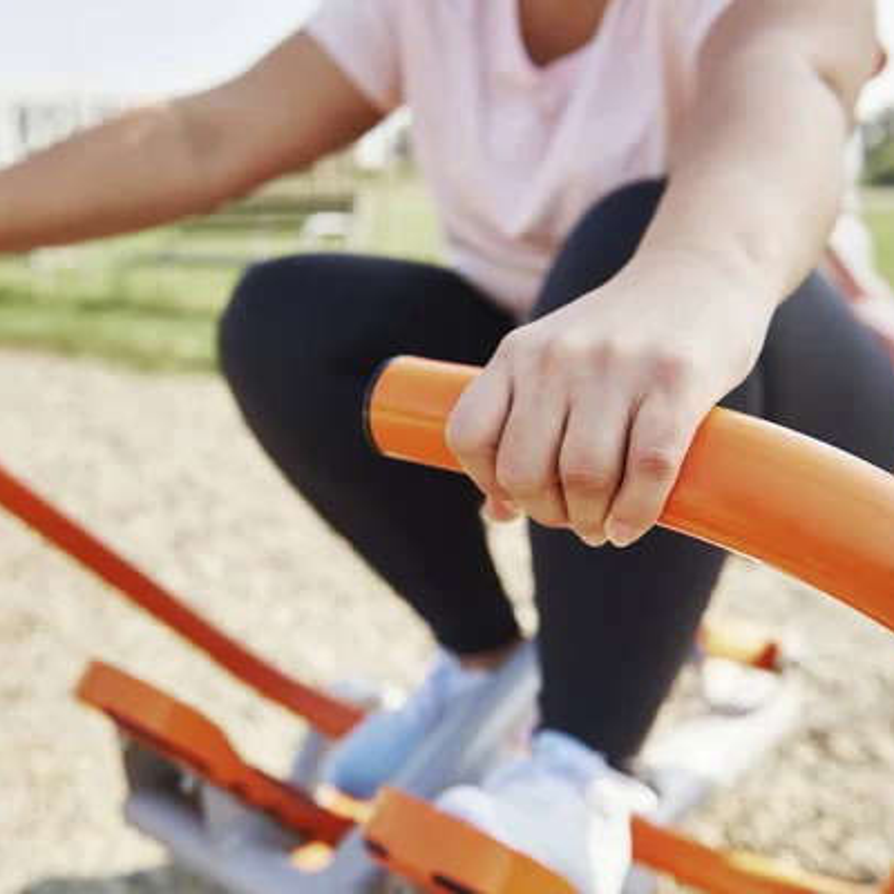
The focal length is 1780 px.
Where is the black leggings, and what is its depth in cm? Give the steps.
Location: (441, 524)
Endpoints: (226, 376), (890, 470)
Apparent size = sqrt((890 - 226)^2 + (470 - 376)^2) = 671 px
True size ≈ 56.5 cm
Distance from the camera = focal length * true size / apparent size = 1780 * 56.5 / 671 = 149.9 cm
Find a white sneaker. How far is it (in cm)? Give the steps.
Location: (401, 729)
Endpoints: (334, 785), (490, 671)
Apparent size = sqrt((490 - 334)^2 + (785 - 671)^2) = 193 px
True size ≈ 17.5 cm
Distance from the camera = focal length * true size / apparent size = 1780 * 17.5 / 193 = 161.4 cm
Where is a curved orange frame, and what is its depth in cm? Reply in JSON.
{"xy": [61, 526], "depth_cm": 154.4}
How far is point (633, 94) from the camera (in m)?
1.427
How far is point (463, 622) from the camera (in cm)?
162.8
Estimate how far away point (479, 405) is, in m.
1.001
